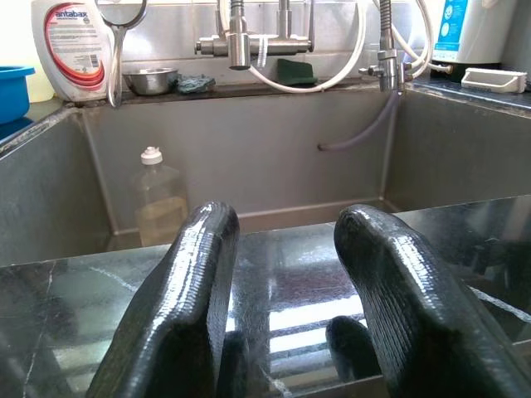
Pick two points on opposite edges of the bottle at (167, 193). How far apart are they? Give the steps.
Real size ≈ 6.9 cm
Endpoints: (139, 197), (185, 191)
Apparent size = √((185 - 139)² + (197 - 191)²) = 46 px
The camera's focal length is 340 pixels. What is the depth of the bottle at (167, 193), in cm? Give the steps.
Depth = focal length × real size / apparent size = 340 × 6.9 / 46 = 51.0 cm
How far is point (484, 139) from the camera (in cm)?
41.1
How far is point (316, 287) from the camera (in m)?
0.12
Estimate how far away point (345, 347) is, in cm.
9.7
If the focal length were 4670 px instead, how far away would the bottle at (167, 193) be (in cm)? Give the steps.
Depth = focal length × real size / apparent size = 4670 × 6.9 / 46 = 700.5 cm
